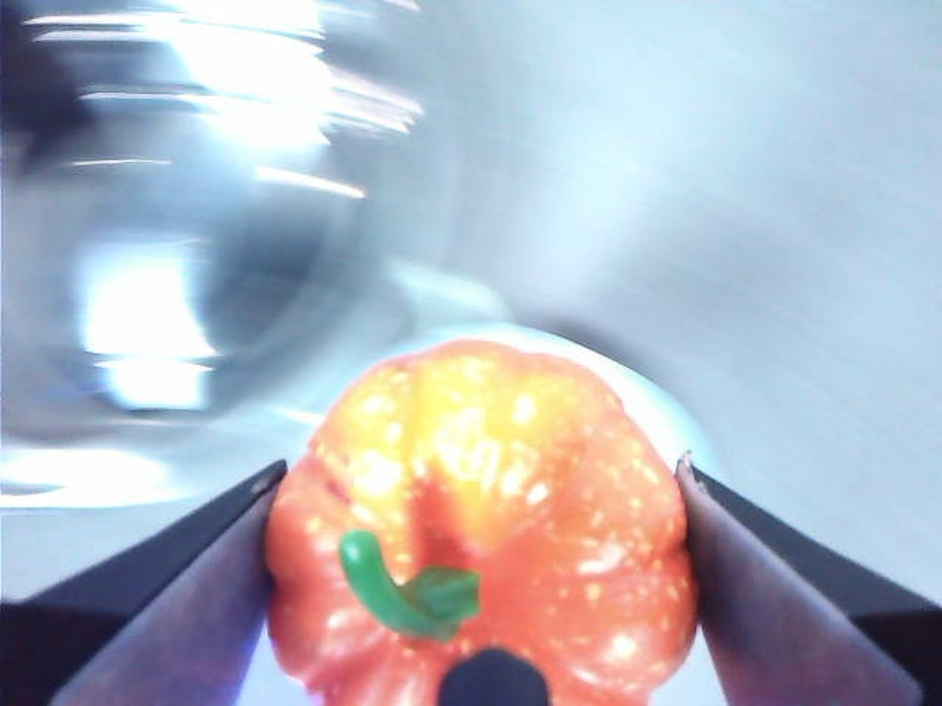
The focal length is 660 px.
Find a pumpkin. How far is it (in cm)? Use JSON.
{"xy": [479, 531], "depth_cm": 9.8}
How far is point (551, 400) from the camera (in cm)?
10.7
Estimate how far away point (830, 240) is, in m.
0.39
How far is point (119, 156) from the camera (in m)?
0.32
